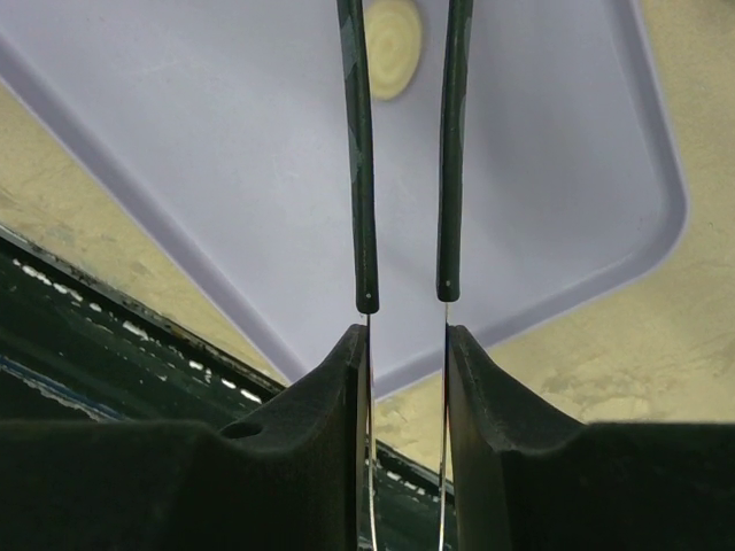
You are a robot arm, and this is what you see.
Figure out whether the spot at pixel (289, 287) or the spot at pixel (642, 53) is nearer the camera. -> The spot at pixel (642, 53).
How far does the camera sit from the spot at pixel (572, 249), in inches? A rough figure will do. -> 9 inches.
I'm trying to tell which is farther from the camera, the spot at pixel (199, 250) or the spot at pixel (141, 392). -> The spot at pixel (141, 392).
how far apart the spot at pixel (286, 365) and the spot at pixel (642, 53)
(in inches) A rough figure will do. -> 9 inches.
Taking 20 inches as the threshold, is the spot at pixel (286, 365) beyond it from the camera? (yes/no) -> No.
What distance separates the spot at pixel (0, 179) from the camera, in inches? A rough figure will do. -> 9 inches.
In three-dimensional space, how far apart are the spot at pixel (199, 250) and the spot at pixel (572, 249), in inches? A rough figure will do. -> 7 inches.
